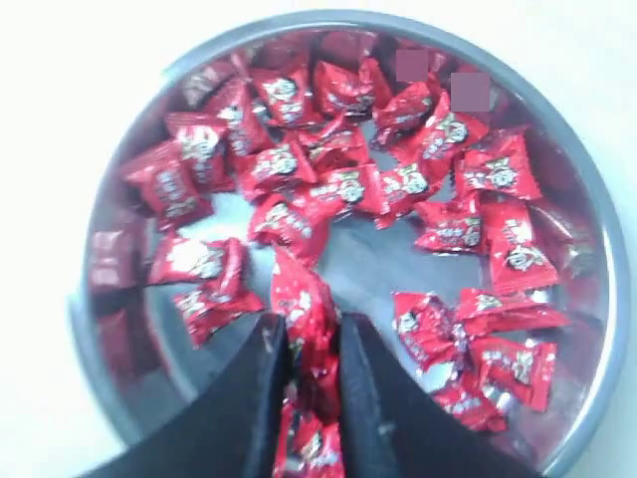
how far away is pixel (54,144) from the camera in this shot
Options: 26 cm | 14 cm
26 cm
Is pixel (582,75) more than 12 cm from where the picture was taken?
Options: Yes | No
Yes
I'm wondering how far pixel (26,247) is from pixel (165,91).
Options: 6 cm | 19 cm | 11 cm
11 cm
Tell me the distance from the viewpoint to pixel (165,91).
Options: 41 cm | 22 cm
22 cm
